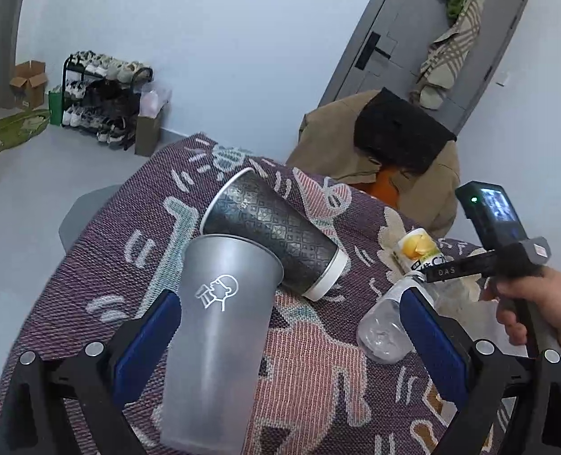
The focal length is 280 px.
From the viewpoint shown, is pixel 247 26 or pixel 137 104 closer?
pixel 247 26

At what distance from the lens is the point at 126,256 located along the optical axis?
22.8 cm

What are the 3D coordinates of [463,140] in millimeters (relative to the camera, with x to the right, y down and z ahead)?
(1145, -533, 1386)

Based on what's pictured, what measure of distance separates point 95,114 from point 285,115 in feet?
4.077

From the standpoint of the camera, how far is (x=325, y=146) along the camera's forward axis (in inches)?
35.68

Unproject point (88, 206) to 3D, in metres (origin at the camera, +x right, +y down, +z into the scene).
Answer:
(-0.543, -0.052, 0.642)

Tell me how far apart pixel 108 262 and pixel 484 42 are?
195.7 cm

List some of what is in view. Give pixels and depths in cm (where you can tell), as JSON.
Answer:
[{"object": "tan coat", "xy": [336, 138], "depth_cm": 88.7}, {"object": "frosted grey plastic cup", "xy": [217, 344], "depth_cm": 16.1}, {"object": "shoe rack", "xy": [105, 98], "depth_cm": 128.6}, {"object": "clear plastic bottle", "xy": [383, 326]}, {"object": "black patterned paper cup", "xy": [271, 232], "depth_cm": 24.8}]

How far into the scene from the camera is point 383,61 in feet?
4.114

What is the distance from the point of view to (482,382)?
2.00 inches

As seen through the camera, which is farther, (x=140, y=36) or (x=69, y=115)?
(x=69, y=115)

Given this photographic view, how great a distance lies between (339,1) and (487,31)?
94.2 centimetres

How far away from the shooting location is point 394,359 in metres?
0.243

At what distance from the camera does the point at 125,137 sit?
1.445 meters

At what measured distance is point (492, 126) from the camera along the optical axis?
3.748 feet

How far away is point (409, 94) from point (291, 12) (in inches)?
32.32

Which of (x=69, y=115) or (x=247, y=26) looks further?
(x=69, y=115)

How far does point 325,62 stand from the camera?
1.311 metres
